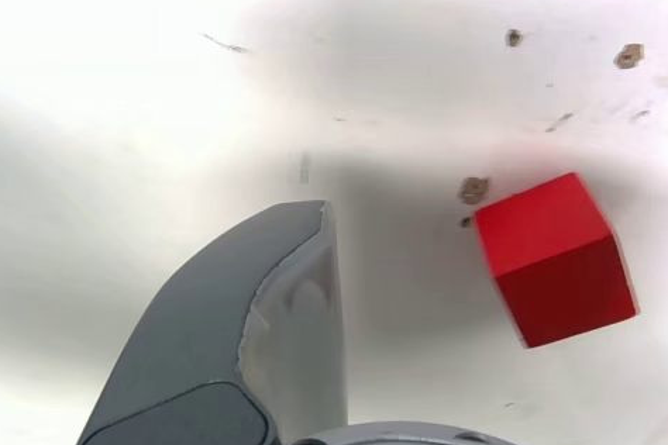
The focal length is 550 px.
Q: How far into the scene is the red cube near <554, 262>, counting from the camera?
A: approx. 18.0 cm
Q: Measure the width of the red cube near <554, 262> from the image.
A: approx. 3.9 cm
